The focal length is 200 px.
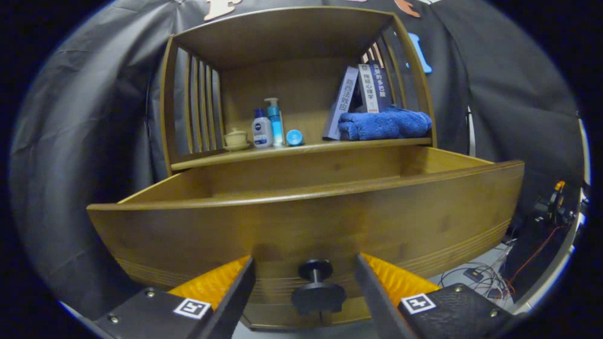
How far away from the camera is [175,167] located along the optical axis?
0.340 meters

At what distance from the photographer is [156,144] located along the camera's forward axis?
0.647 m

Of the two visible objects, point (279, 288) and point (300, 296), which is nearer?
point (300, 296)

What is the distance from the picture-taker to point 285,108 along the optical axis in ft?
2.200

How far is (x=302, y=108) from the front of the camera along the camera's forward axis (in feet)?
2.205

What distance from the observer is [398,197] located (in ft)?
0.425

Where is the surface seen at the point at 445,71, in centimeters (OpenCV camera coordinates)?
(73.8, -61.2, 70.1)

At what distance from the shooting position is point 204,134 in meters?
0.519

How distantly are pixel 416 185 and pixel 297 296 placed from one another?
0.124 metres

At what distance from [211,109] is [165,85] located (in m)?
0.250

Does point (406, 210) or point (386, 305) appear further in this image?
point (406, 210)

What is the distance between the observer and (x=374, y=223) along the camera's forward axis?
13.3cm

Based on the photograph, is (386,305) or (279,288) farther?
(279,288)

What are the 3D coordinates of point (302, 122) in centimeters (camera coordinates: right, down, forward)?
(0.2, -18.9, 67.9)

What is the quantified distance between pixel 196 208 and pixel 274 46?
2.047 ft

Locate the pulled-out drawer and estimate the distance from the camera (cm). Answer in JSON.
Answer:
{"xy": [306, 217], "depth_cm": 13.0}

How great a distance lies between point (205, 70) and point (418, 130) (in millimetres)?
615

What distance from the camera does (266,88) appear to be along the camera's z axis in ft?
2.162
